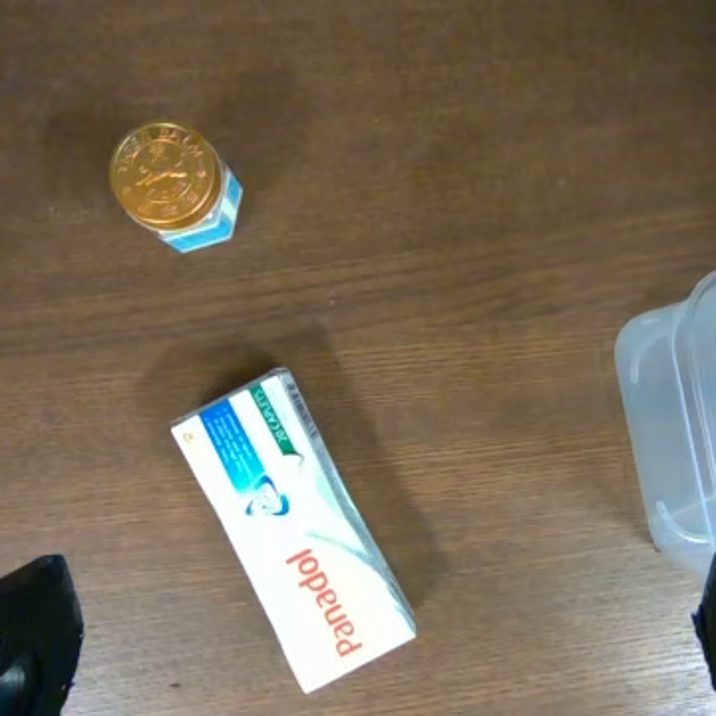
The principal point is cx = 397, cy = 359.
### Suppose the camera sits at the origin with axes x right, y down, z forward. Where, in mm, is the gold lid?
-84, -71, 236

